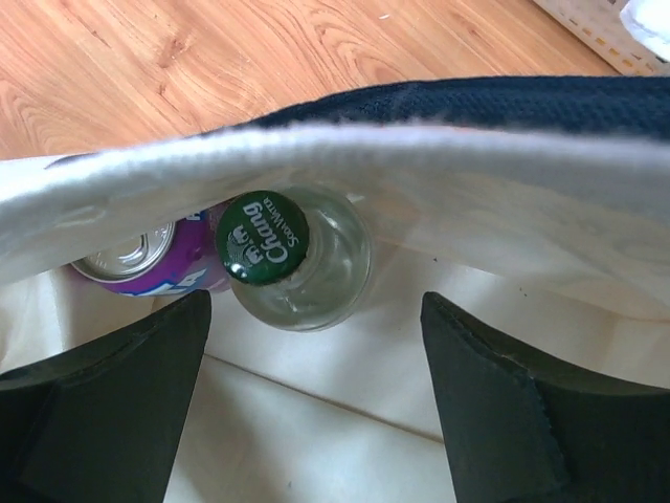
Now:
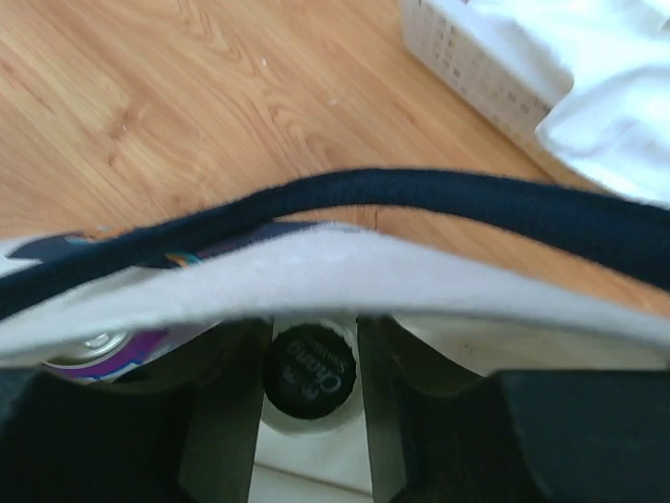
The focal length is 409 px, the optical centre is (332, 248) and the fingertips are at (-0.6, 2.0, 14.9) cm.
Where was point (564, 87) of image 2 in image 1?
out of view
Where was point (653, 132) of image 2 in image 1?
out of view
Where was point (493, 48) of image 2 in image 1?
out of view
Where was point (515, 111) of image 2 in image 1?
[599, 5]
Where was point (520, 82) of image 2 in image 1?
out of view
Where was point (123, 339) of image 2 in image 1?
[162, 247]
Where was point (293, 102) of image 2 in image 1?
[341, 19]
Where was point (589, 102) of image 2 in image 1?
out of view
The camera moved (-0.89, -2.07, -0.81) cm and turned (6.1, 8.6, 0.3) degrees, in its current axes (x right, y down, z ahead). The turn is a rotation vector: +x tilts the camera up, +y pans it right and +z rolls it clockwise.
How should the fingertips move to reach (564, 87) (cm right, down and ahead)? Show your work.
In image 1: out of view, so can't triangulate
Estimated depth ~ 18.9 cm
Right of the camera ~ 10.9 cm
Down from the camera ~ -7.6 cm
Offset = (right, down, depth) - fingertips = (10.9, -7.6, 18.9) - (-0.6, 2.0, 14.9) = (11.5, -9.6, 4.0) cm
Between the fingers? no
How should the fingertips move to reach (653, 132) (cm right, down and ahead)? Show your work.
In image 1: out of view, so can't triangulate
Estimated depth ~ 18.7 cm
Right of the camera ~ 14.9 cm
Down from the camera ~ -5.4 cm
Offset = (right, down, depth) - fingertips = (14.9, -5.4, 18.7) - (-0.6, 2.0, 14.9) = (15.5, -7.4, 3.8) cm
Between the fingers? no
